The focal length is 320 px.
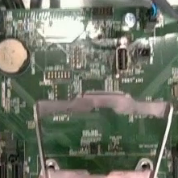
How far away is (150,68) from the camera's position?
194 mm

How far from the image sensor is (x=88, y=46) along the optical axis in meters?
0.20

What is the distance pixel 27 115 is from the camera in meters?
0.19

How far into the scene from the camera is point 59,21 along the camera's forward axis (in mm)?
199

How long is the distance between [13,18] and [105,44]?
5.9cm

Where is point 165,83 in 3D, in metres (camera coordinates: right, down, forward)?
(0.045, -0.003, 0.193)

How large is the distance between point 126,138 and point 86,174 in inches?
1.27

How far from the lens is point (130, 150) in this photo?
0.19m

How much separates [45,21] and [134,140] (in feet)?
0.29

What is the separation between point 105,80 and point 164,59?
0.04m

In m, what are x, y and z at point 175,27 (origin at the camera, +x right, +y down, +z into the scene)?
(0.052, -0.036, 0.198)

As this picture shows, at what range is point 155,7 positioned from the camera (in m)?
0.18

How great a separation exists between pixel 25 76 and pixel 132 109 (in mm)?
79

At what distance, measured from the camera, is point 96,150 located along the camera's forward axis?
0.19 meters

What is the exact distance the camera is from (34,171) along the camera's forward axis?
0.606ft

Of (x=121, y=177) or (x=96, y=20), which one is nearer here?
(x=121, y=177)

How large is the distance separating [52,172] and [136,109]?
0.225 feet

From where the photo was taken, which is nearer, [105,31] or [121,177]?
[121,177]

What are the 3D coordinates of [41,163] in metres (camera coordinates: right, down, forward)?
(-0.027, 0.043, 0.178)

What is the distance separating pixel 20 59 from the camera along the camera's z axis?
18.8 cm
